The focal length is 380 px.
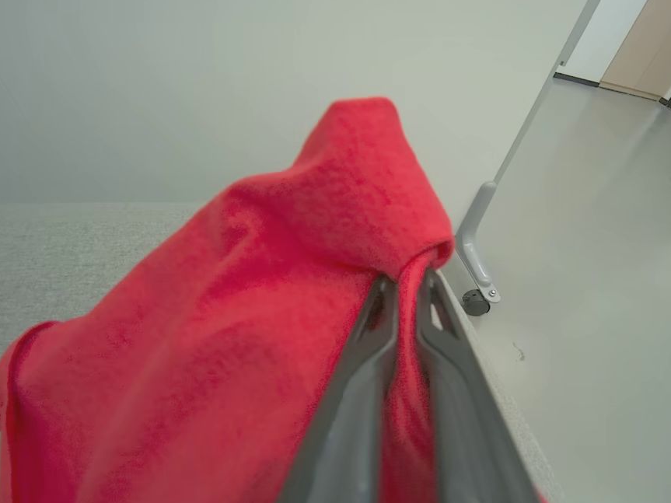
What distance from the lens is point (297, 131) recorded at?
2.094ft

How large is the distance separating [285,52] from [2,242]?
16.06 inches

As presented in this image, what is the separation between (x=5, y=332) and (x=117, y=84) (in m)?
0.408

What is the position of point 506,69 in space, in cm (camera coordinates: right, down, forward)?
(29.9, -32.1, 63.7)

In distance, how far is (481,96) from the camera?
66.4 centimetres

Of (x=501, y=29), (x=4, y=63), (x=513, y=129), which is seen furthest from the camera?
(x=513, y=129)

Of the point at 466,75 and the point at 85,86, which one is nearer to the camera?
the point at 85,86

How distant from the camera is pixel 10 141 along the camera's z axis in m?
0.572

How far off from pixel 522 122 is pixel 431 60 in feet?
0.833

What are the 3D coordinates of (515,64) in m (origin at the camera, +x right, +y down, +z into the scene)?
(0.315, -0.328, 0.632)

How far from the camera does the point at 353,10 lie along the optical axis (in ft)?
1.742

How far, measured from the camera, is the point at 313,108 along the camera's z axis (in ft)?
2.027

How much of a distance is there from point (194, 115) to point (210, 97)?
0.037 m

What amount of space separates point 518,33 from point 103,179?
0.700 meters

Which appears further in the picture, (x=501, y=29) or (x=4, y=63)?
(x=501, y=29)

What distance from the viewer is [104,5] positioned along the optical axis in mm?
480

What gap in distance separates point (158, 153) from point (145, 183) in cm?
5.8

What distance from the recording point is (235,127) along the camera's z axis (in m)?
0.617

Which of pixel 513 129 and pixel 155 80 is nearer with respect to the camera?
pixel 155 80

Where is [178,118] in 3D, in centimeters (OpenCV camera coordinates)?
(-22.4, -19.3, 59.1)

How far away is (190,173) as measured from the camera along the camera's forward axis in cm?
65.5

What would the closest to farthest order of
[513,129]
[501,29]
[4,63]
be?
[4,63]
[501,29]
[513,129]

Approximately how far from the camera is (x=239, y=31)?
0.525 metres
